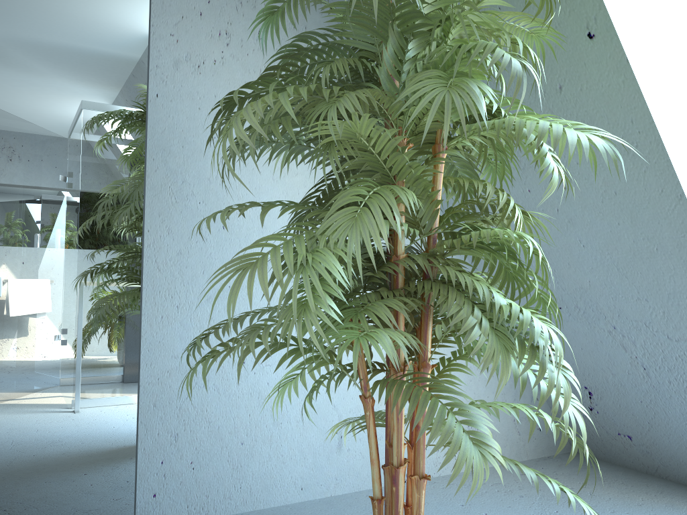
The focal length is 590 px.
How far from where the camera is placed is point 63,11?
202 centimetres

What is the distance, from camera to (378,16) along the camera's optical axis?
1.25m

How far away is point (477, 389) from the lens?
9.33 ft

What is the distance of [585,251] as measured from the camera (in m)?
2.26

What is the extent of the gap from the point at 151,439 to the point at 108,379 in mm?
262

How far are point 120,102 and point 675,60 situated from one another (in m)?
1.82

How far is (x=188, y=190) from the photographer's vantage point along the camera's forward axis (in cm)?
219

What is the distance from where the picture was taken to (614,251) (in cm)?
215

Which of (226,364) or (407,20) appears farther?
(226,364)

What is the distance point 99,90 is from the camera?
2.06 metres

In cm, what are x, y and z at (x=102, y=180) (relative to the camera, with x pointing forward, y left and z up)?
(206, 83, 27)

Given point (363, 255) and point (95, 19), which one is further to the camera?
point (95, 19)

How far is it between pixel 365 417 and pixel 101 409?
1.12 metres

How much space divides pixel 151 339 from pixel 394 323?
4.15 feet

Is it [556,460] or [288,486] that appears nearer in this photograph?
[288,486]

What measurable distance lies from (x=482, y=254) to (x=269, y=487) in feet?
4.76

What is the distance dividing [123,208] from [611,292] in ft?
6.03

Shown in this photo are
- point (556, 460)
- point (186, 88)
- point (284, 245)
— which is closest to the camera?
point (284, 245)

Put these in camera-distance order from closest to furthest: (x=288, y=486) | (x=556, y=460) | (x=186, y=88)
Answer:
(x=186, y=88)
(x=288, y=486)
(x=556, y=460)

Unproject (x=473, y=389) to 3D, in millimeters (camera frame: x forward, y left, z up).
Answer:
(2836, -622, -632)

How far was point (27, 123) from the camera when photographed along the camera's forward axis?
6.40ft

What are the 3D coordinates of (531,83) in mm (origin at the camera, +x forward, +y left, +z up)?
(1987, -629, 582)

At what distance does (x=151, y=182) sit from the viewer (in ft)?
6.97
